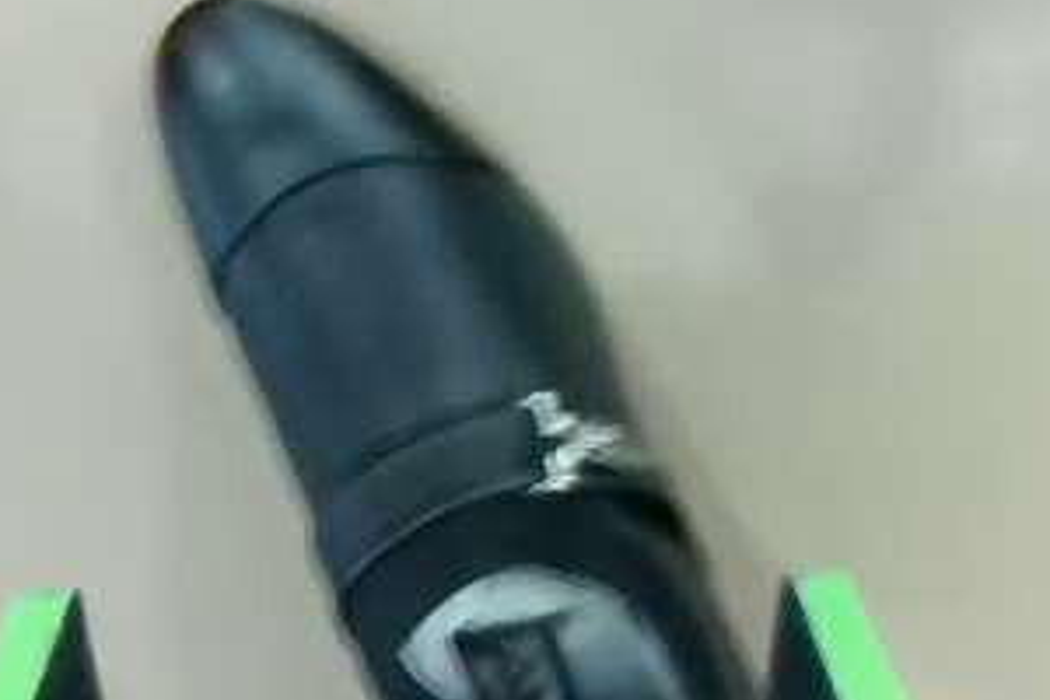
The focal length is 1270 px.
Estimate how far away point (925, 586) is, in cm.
33.4
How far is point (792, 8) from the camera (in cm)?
33.7
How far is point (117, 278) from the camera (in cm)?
37.5
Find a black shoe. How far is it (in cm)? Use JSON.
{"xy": [505, 554], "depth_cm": 26.4}
